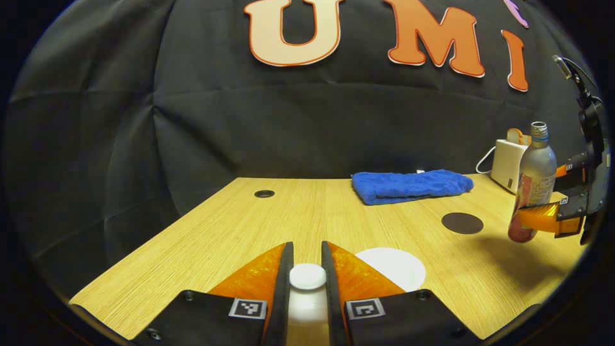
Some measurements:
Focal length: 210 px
Input: Between the point at (423, 130) and the point at (427, 245), which is at greater depth?
Output: the point at (423, 130)
Input: What's the 3D distance the point at (150, 126) to the point at (423, 130), in inches? Round it. Say it as you would aloud.
Output: thirty-four inches
Input: Between the point at (164, 209) and the point at (427, 245), what's the distance, in inches? Round it. Say it as you would aloud.
Output: thirty inches
Input: how far apart the point at (191, 100) and the point at (373, 117)
(in inches) Round it. Say it as you would aloud.
Output: twenty-three inches
Input: What distance is the point at (150, 126) from the camera at, in inches? Round it. Say it as you would aloud.
Output: twenty inches
